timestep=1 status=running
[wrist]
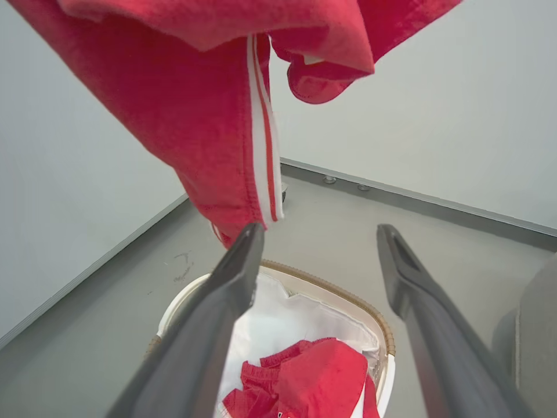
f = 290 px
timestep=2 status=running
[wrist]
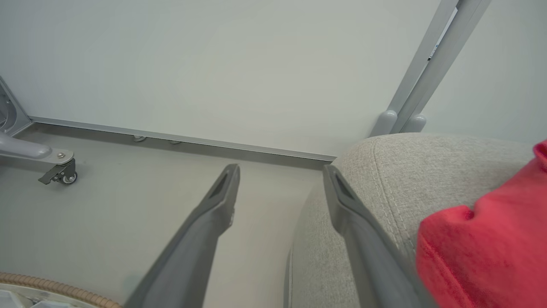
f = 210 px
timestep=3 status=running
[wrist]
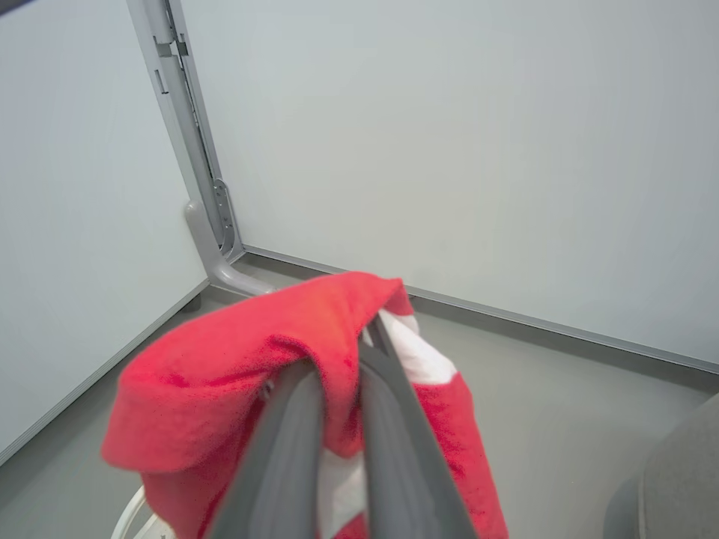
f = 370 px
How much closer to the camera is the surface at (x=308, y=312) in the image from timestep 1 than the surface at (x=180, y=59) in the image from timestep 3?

0.149 m

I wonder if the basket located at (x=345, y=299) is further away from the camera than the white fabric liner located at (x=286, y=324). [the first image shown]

no

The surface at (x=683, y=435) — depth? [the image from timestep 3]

~0.366 m

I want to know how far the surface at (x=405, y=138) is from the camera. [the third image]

~0.556 m

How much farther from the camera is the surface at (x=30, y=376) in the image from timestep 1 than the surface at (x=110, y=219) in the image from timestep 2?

0.081 m

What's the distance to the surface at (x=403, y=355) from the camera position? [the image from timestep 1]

~0.460 m

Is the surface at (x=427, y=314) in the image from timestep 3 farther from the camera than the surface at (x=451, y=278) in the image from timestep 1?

yes

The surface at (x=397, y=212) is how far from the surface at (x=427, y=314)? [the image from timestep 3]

~0.238 m

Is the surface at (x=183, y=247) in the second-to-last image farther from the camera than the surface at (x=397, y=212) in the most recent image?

no

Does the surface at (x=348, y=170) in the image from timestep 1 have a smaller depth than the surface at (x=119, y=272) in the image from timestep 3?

no

